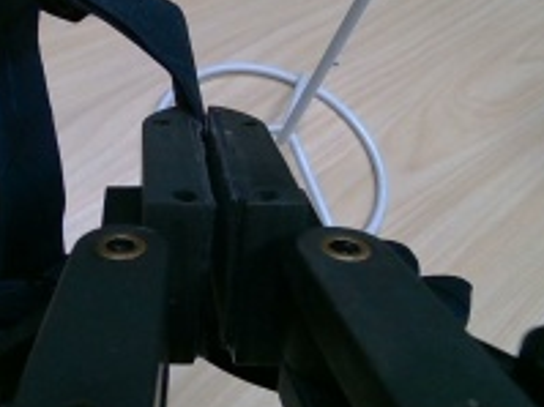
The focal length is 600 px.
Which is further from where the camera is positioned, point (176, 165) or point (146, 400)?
point (176, 165)

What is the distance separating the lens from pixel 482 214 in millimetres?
376

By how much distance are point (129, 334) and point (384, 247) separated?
3.6 centimetres

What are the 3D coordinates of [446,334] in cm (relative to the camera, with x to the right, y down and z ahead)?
(1.7, 1.3, 6.7)

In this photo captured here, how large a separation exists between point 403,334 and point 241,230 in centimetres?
2.8

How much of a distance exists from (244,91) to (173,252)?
28.7 cm

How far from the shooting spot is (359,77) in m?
0.403

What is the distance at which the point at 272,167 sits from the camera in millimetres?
96

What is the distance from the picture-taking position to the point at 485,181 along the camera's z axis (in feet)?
1.282

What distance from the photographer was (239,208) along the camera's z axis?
8.6cm

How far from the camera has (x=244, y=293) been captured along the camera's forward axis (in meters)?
0.088

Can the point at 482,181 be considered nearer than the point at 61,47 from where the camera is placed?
No

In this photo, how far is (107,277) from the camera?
0.069 m

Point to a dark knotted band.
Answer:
(23, 91)

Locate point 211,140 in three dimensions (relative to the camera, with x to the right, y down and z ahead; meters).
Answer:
(-0.011, -0.012, 0.111)

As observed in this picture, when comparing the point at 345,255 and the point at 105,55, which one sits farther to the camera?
the point at 105,55

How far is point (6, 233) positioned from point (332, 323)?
8.4 centimetres

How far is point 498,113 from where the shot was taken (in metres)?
0.430
